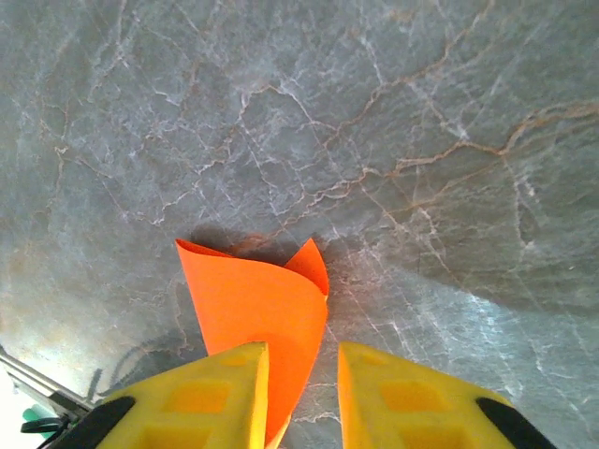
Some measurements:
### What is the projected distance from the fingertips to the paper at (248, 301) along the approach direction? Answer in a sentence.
Along where the gripper points, the separation between its tips and the paper at (248, 301) is 41 mm.

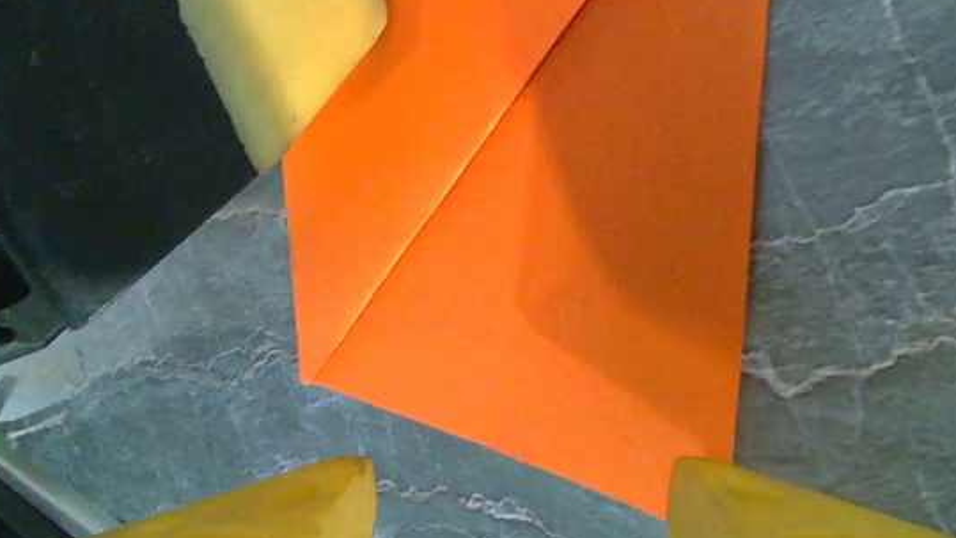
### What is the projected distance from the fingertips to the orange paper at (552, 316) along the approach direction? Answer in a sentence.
Along where the gripper points, the separation between its tips and the orange paper at (552, 316) is 28 mm.

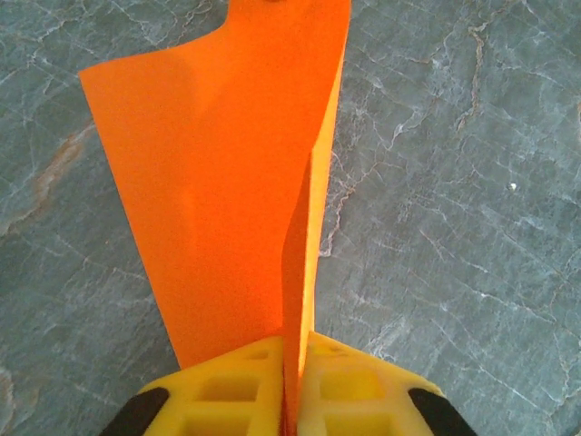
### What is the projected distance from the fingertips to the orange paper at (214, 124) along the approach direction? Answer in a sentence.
Along where the gripper points, the separation between its tips and the orange paper at (214, 124) is 52 mm.

